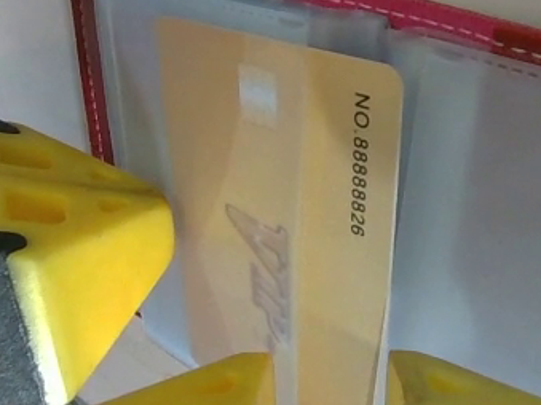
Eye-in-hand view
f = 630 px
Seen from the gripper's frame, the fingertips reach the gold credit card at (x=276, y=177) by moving 1.0 centimetres to the left, 1.9 centimetres up and 2.9 centimetres forward.
